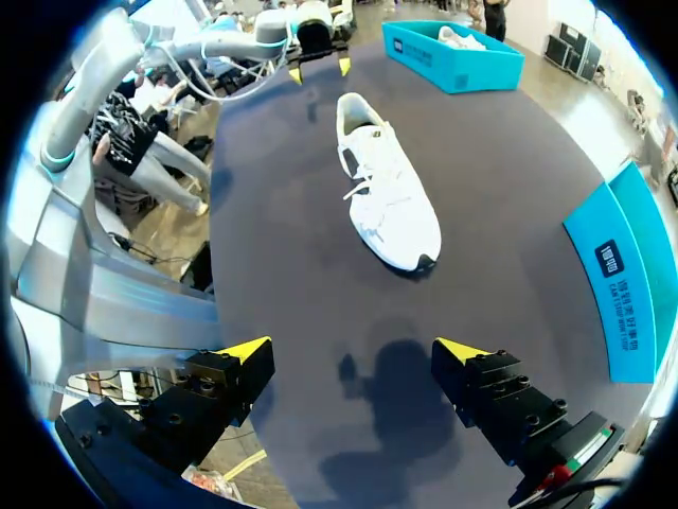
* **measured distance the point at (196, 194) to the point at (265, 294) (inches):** 76.9
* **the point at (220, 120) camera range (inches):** 22.7
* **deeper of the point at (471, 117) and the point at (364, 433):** point at (471, 117)
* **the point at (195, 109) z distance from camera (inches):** 105.7
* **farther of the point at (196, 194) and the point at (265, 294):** point at (196, 194)
